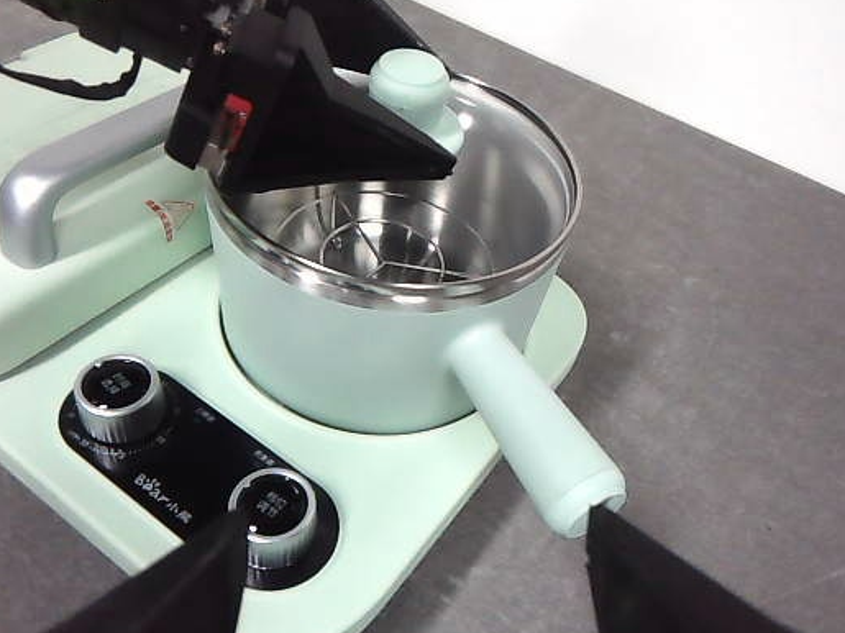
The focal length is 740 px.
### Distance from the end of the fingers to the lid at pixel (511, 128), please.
That's about 25.5 centimetres.

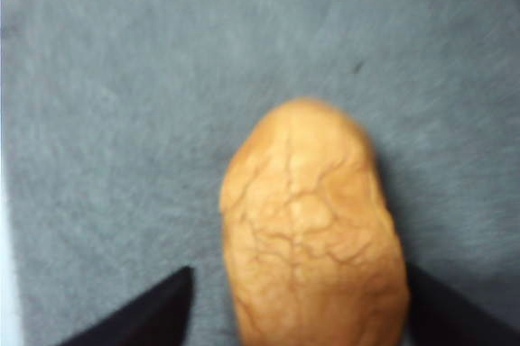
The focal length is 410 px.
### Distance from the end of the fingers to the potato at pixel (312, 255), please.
That's about 2.1 centimetres.

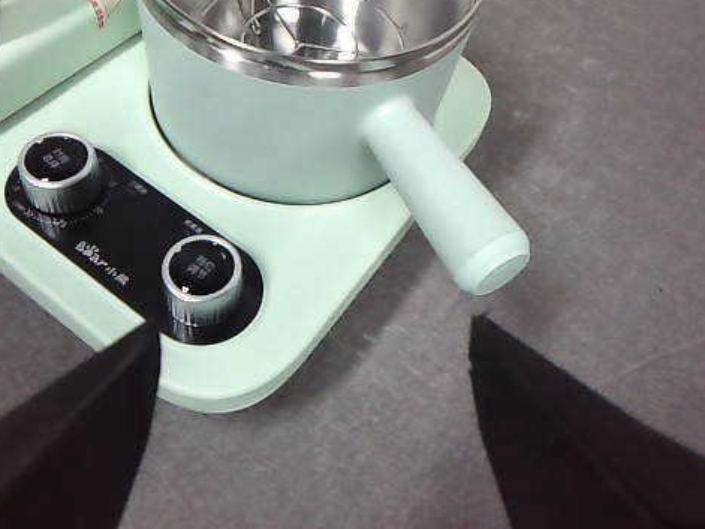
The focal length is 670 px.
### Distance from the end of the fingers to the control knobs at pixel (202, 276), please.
That's about 16.2 centimetres.

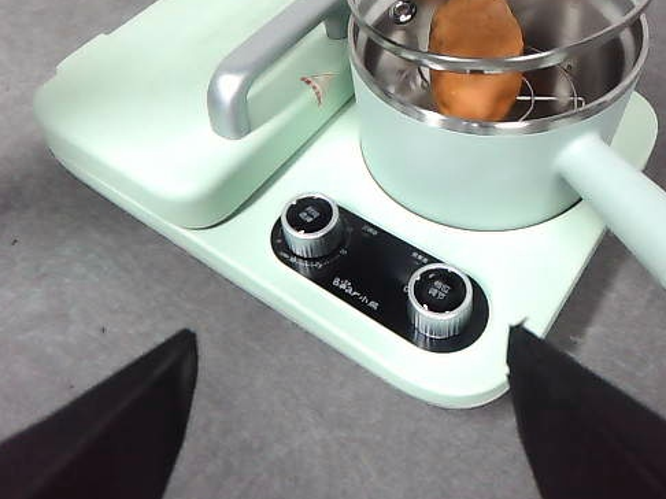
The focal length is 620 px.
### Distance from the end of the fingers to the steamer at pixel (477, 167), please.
That's about 20.9 centimetres.

